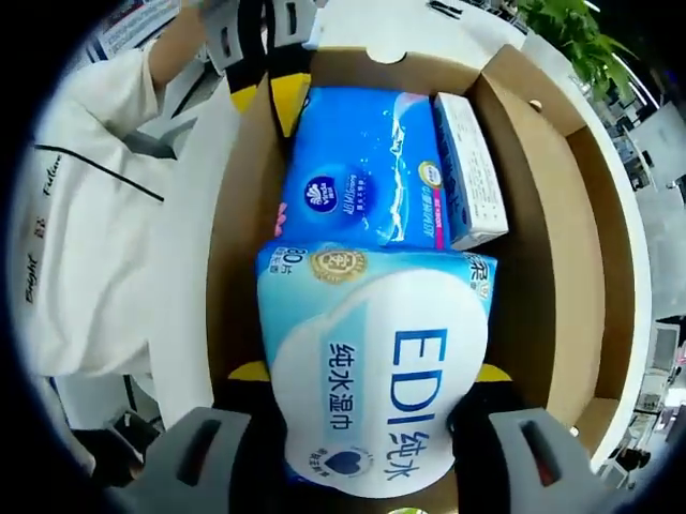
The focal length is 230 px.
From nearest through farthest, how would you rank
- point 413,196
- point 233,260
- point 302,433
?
point 302,433 < point 233,260 < point 413,196

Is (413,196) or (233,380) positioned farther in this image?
(413,196)

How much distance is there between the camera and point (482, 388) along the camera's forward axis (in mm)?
68

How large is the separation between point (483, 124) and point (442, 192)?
74 mm

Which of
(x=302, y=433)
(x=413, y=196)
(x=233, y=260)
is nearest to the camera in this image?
(x=302, y=433)

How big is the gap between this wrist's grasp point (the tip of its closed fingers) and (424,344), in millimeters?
69

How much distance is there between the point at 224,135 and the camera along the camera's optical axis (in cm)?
18.2

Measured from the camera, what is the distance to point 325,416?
0.061 meters

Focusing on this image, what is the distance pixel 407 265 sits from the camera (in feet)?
0.246

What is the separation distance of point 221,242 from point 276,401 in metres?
0.065

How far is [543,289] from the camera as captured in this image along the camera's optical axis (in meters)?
0.088

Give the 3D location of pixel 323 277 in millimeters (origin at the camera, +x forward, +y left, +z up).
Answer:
(72, 12, -5)

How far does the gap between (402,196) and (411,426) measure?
106mm

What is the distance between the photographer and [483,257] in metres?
0.086

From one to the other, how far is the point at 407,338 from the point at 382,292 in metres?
0.016

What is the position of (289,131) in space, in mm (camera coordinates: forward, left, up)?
(131, 49, 90)

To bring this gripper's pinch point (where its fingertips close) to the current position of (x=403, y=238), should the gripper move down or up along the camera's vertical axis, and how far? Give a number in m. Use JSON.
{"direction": "up", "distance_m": 0.067}

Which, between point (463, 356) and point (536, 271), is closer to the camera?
point (463, 356)

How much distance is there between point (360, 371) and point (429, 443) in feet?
0.151

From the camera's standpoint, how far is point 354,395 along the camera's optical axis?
6.2cm

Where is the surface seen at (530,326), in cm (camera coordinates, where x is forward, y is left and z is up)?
(9.6, -9.3, -3.6)

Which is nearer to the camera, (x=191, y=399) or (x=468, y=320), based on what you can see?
(x=468, y=320)

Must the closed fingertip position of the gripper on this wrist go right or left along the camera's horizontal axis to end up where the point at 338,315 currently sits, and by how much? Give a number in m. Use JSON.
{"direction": "left", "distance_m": 0.018}

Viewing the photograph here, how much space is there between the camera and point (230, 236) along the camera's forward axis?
88 mm

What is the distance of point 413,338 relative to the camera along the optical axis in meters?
0.065

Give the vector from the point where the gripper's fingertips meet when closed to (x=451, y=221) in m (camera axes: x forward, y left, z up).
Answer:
(0.005, -0.045, 0.081)
